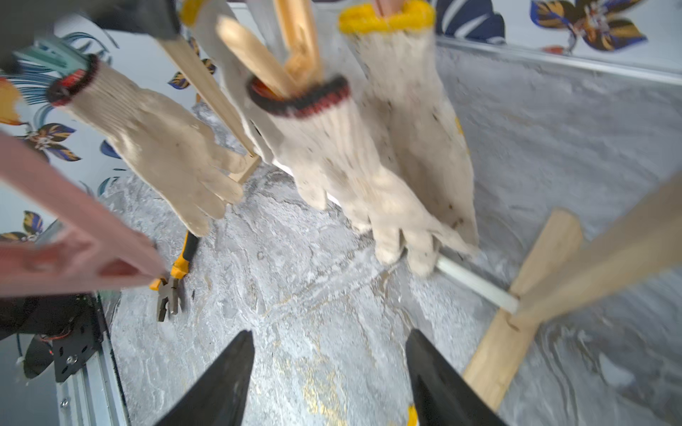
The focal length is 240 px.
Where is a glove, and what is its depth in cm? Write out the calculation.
Location: (167, 145)
Opposite edges: (126, 163), (180, 105)
Size in the image = √((180 - 126)² + (163 - 105)²) = 79 px
Real size ≈ 8.7 cm
Distance from the camera = focal length × real size / size in the image = 240 × 8.7 / 79 = 26.4 cm
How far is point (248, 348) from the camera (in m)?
0.090
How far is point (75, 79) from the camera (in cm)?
21.7
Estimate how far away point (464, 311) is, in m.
0.247
